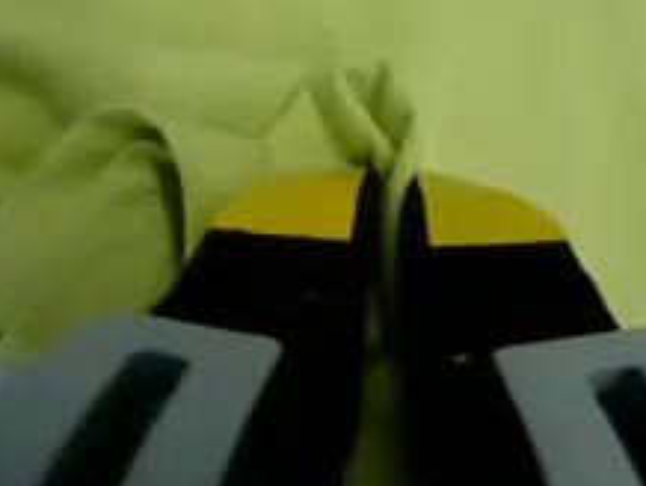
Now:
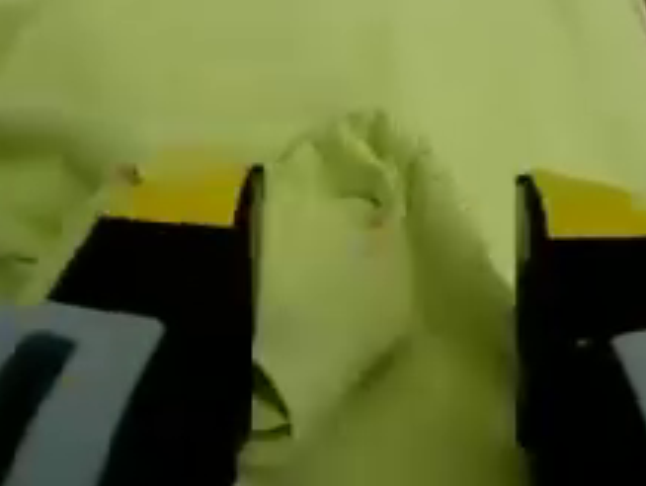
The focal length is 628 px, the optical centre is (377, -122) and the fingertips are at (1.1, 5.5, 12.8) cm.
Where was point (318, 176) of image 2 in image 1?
[315, 133]
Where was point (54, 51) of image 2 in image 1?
out of view
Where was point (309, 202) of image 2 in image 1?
[305, 164]
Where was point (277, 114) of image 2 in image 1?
[278, 54]
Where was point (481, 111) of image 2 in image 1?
[498, 76]
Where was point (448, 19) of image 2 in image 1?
out of view
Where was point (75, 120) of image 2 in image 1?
[56, 47]
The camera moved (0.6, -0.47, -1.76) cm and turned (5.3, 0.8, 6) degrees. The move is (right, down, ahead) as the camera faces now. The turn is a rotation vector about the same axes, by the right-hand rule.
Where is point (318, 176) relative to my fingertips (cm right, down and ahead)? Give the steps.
Match in image 1: (315, 133)
Lens distortion: too large to triangulate
Depth ≈ 14.1 cm
Right of the camera ≈ -1.5 cm
Down from the camera ≈ 7.3 cm
Offset = (right, down, depth) - fingertips = (-1.5, 7.3, 14.1) - (1.1, 5.5, 12.8) = (-2.6, 1.8, 1.3) cm
Would the fingertips close on that exact spot? maybe
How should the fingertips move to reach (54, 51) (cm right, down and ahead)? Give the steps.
Match in image 1: out of view, so can't triangulate
Depth ≈ 14.5 cm
Right of the camera ≈ -8.5 cm
Down from the camera ≈ 4.6 cm
Offset = (right, down, depth) - fingertips = (-8.5, 4.6, 14.5) - (1.1, 5.5, 12.8) = (-9.6, -0.9, 1.7) cm
Would the fingertips close on that exact spot? no
